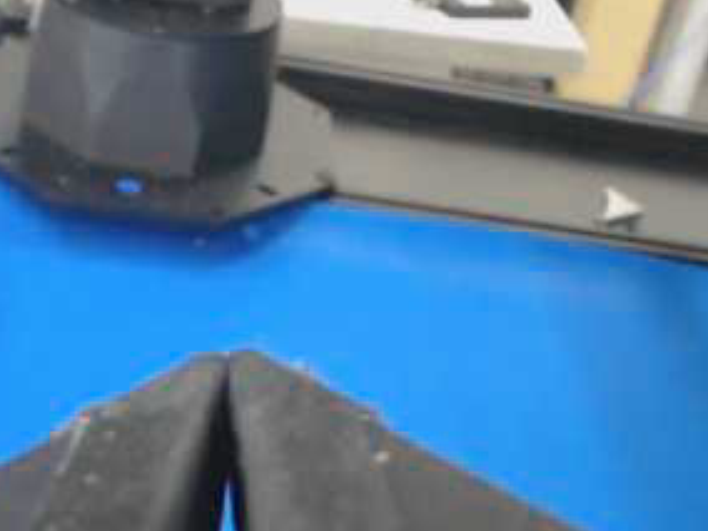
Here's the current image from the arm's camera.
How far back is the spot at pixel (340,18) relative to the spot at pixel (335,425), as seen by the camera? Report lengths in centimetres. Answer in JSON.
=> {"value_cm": 110.6}
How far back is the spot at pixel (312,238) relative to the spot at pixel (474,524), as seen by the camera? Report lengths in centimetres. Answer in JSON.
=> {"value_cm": 71.7}
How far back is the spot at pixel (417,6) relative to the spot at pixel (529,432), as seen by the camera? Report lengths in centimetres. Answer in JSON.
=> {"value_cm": 58.7}
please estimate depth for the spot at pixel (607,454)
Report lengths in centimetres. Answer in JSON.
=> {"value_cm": 70.4}
